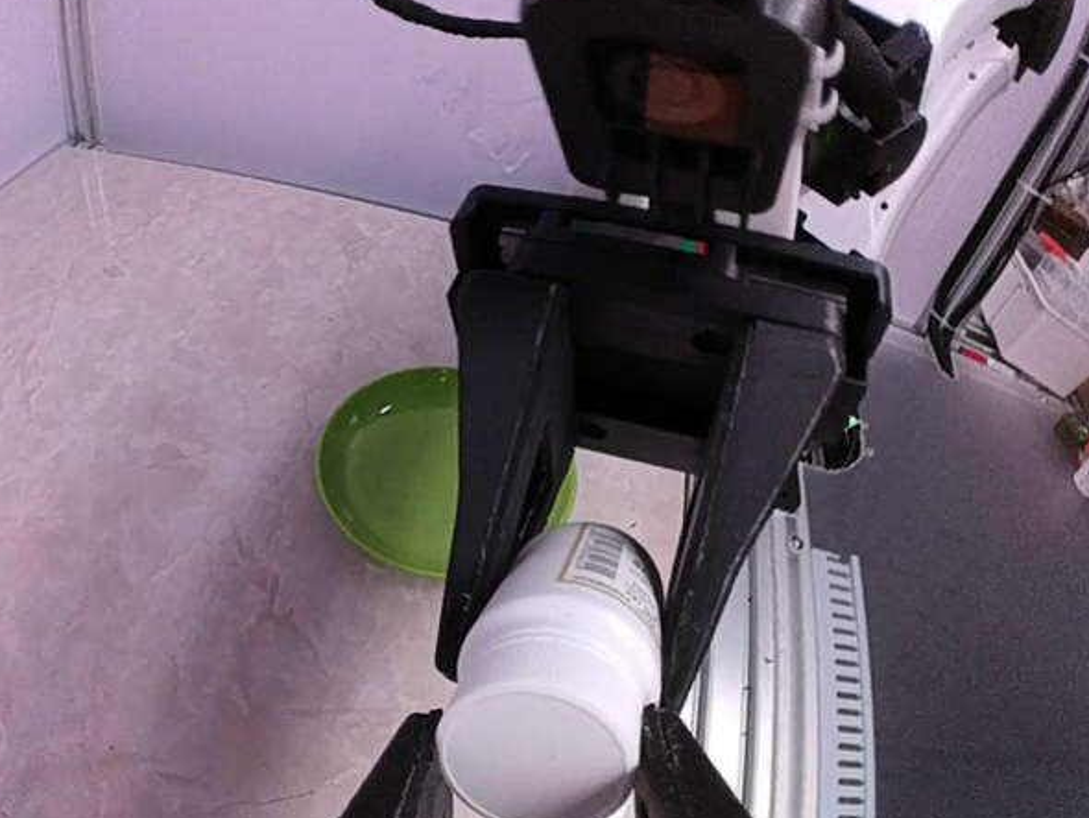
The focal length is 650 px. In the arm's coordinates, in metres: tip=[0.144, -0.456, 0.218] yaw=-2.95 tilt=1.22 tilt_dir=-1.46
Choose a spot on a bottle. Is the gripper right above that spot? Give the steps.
Bottle: at (562, 654)
Spot straight below the gripper: (541, 739)
Error right in the image ≈ -0.002 m
Error up in the image ≈ 0.005 m
Image right, in the arm's axes = (cos(yaw), sin(yaw)) = (cos(-2.95), sin(-2.95)) = (-0.982, -0.190)
Image up, in the arm's axes = (-sin(yaw), cos(yaw)) = (0.190, -0.982)
Move = error right × image right + error up × image up = -0.002 × (-0.982, -0.190) + 0.005 × (0.190, -0.982) = (0.003, -0.005) m
Goal = tip + move = (0.144, -0.456) + (0.003, -0.005) = (0.147, -0.461) m
Length of the move = √(0.003² + (-0.005)²) = 0.006 m
Lined up (within 0.02 m)? 0.006 < 0.02, so yes
